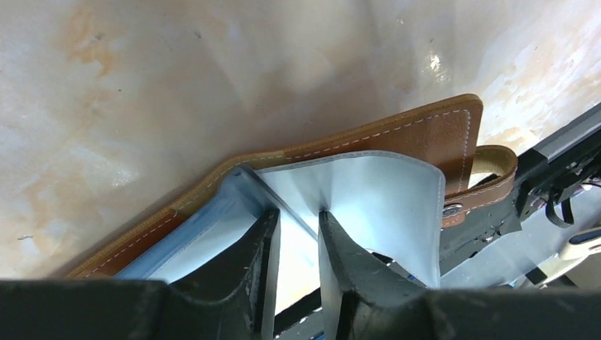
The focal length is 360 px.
How far apart are the spot at 584,243 and the spot at 372,275 in real space, point to point? Tell me briefly.

About 71.5 centimeters.

How far apart are the spot at 315,307 and the spot at 344,113 in real space, point to point? Tell me briefly.

About 19.1 centimeters.

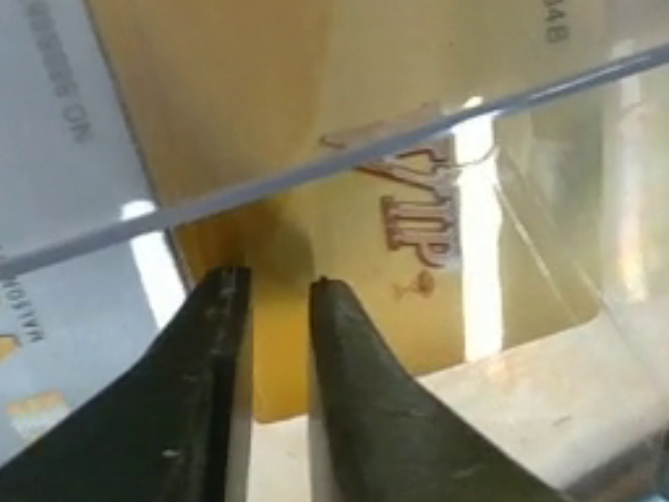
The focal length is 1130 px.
How far apart are the spot at 40,364 and the spot at 270,490 in real space, point to point? Tell me briefly.

About 6.6 centimeters.

How far apart are the spot at 382,477 and the spot at 432,103 in real space, point to point? Tell me briefly.

About 6.8 centimeters.

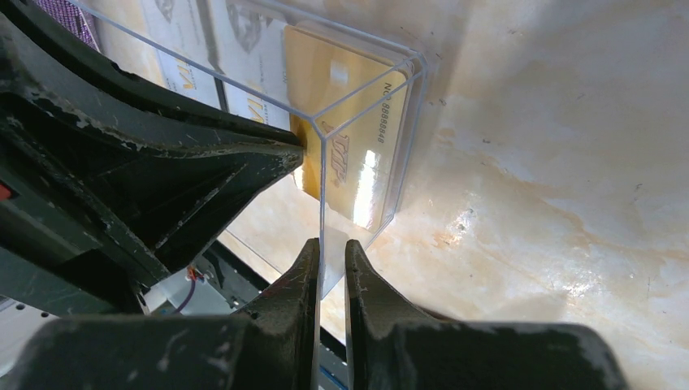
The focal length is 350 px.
How far apart are the spot at 404,279 and the spot at 536,49 in real space, point to point? Tell me briefly.

About 14.9 centimeters.

How far apart are the spot at 590,148 and the spot at 570,145 in real space, point to point? Tell me briefly.

About 0.6 centimeters.

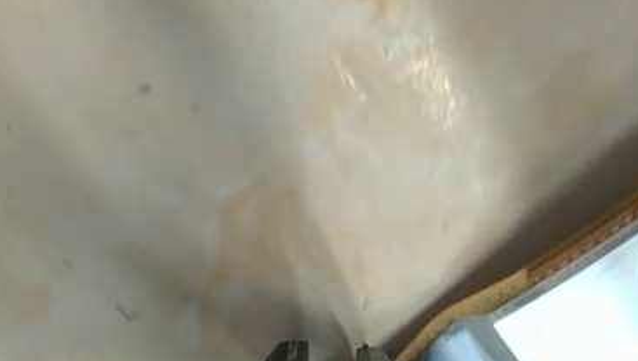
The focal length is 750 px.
How far apart are the spot at 120,136 and the spot at 202,65 in real space, point to point? Tell me briefly.

About 1.7 centimeters.

How far apart are the spot at 419,193 and the spot at 511,282 in real space, point to point? Tell me briefly.

About 3.1 centimeters.

